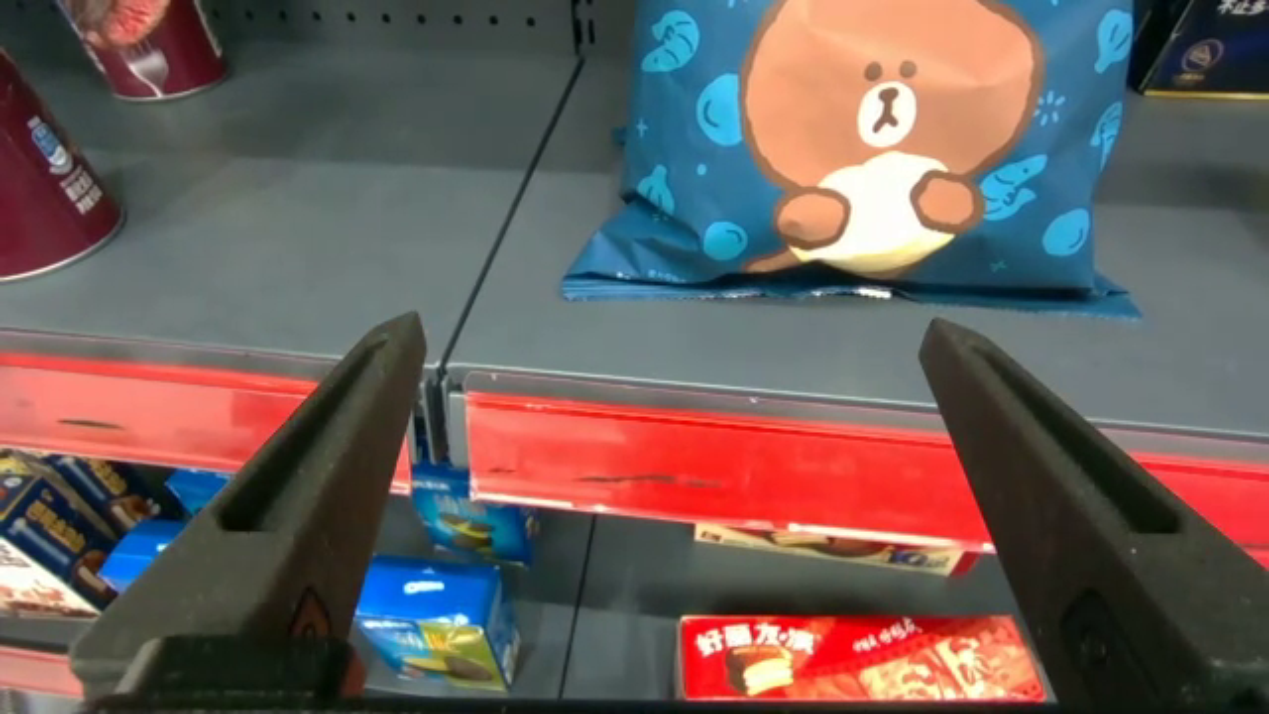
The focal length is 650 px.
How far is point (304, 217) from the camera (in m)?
0.291
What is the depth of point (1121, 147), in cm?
32.4
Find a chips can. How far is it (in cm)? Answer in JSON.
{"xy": [151, 46], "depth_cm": 36.2}
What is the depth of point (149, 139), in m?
0.342
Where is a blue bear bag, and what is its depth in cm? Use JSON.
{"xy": [869, 137], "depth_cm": 19.9}
